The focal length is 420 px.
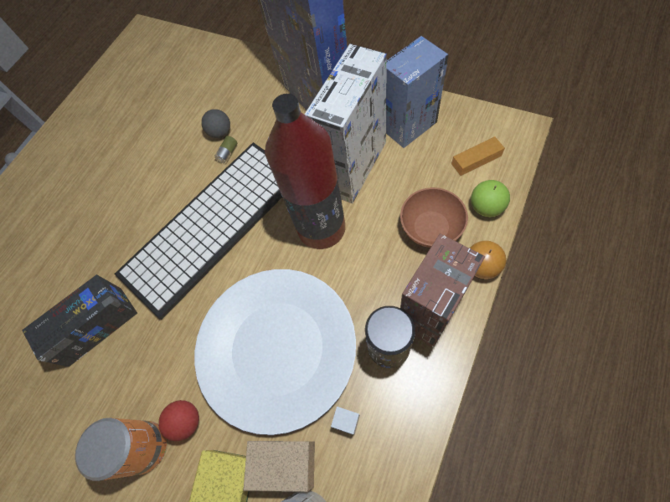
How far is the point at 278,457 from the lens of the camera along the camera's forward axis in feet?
1.866

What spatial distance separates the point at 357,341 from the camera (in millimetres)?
677

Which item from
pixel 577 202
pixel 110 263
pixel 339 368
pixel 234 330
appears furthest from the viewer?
pixel 577 202

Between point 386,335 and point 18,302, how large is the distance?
676 mm

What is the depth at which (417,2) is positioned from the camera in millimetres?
2080

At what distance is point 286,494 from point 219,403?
16.1cm

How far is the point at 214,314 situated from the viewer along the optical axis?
70.0 cm

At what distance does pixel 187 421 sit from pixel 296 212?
0.341 metres

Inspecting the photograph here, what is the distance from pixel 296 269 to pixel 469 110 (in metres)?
0.466

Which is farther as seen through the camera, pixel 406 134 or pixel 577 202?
pixel 577 202

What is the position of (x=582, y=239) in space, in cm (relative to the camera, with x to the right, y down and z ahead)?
(87.7, -4.0, 150.4)

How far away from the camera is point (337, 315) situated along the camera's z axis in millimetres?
680

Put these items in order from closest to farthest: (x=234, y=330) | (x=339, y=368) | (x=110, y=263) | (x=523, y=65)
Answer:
(x=339, y=368) < (x=234, y=330) < (x=110, y=263) < (x=523, y=65)

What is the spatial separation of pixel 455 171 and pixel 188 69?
0.641 meters

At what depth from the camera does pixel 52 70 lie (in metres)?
2.159

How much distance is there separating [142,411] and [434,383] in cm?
45.6

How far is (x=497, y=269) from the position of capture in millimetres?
655

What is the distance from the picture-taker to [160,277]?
0.741m

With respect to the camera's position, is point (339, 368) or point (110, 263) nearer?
point (339, 368)

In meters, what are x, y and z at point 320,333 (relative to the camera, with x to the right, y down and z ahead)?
(-0.024, 0.133, 0.684)

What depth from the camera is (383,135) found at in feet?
2.599

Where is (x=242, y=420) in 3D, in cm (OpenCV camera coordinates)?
(-13.7, 25.1, 62.8)
